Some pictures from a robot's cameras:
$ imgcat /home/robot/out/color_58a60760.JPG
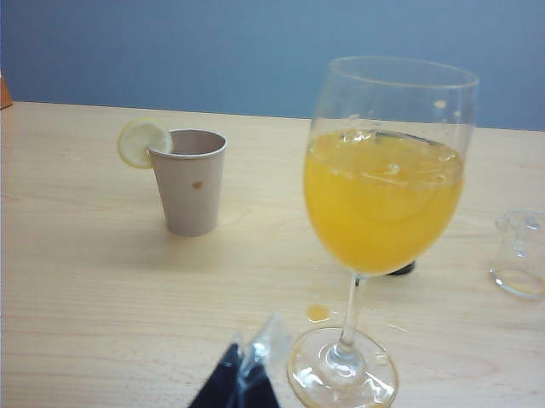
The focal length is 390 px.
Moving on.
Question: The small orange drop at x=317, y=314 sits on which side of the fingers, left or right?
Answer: right

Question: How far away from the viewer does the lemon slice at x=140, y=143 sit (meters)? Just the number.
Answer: 0.351

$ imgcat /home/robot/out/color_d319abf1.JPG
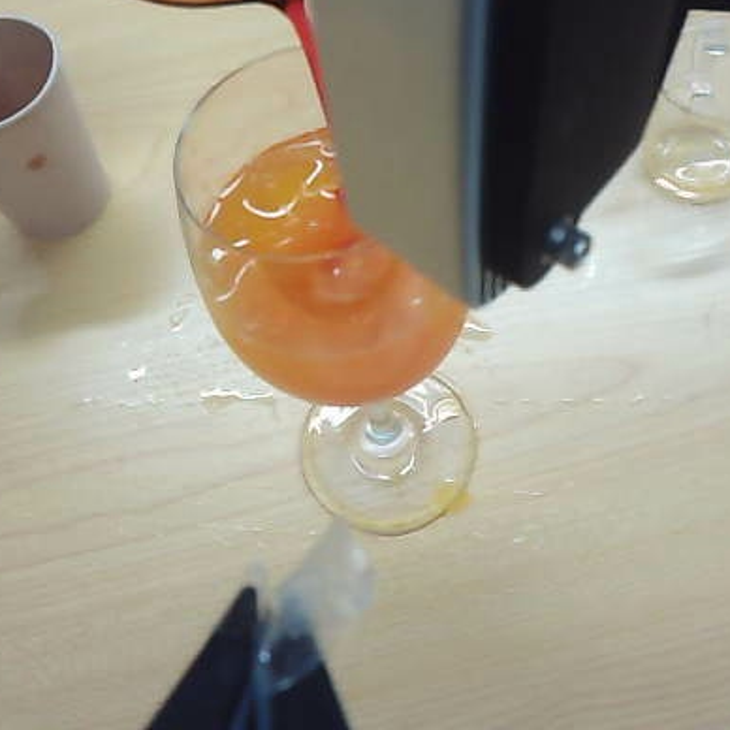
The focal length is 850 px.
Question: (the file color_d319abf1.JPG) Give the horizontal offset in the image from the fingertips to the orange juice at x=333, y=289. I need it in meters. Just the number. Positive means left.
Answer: -0.005

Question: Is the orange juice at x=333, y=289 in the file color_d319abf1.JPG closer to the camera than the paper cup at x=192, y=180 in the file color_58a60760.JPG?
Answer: yes

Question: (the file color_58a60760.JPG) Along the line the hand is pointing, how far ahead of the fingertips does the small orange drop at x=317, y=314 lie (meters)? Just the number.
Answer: 0.169

